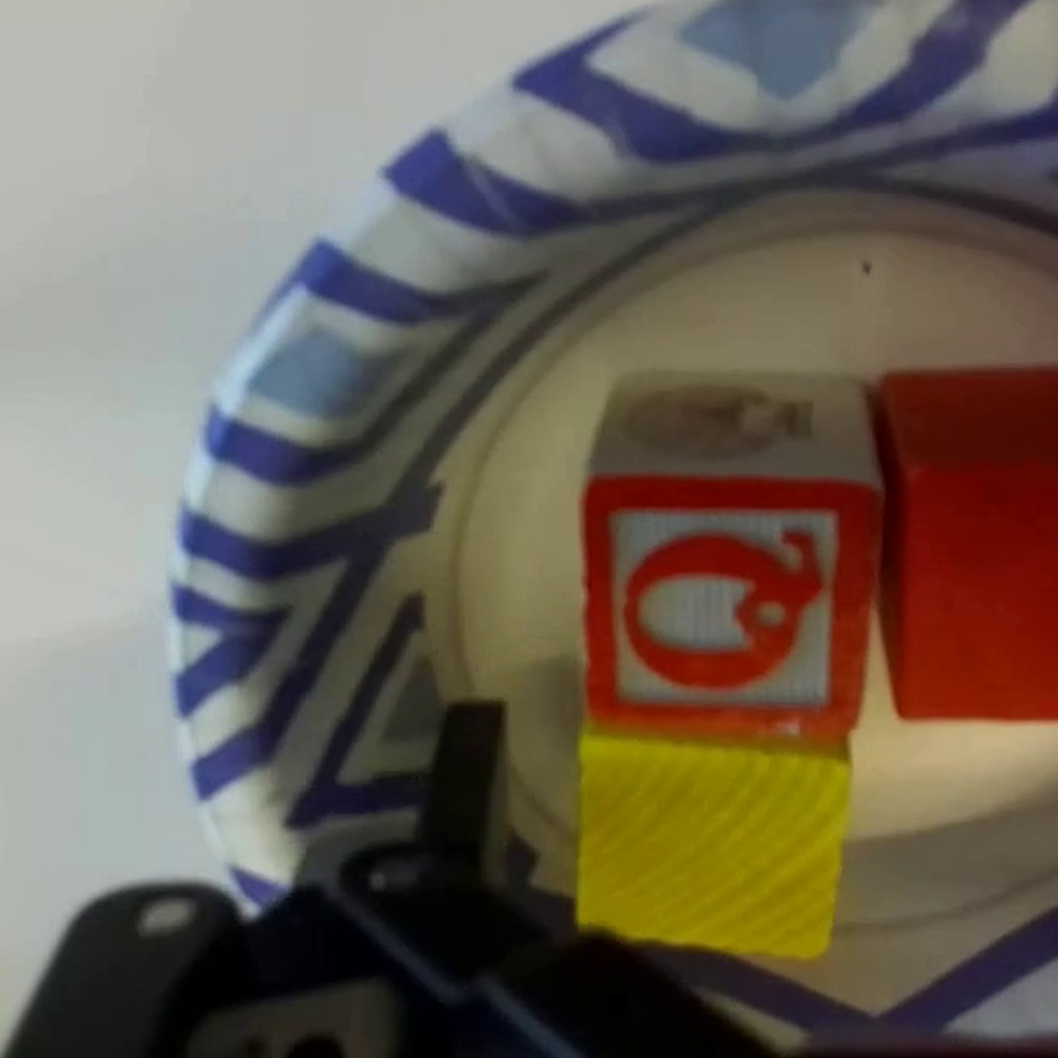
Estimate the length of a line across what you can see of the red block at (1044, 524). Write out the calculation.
Real span ≈ 3.9 cm
Endpoints: (1044, 368), (1044, 720)
Apparent span = 720 - 368 = 352 px
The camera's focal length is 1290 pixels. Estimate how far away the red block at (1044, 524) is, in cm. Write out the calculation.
Distance = focal length · real span / apparent span = 1290 · 3.9 / 352 = 14.3 cm
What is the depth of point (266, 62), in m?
0.14
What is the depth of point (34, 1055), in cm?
9.3
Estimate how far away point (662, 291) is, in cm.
14.6
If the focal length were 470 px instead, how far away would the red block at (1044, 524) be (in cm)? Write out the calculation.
Distance = focal length · real span / apparent span = 470 · 3.9 / 352 = 5.2 cm
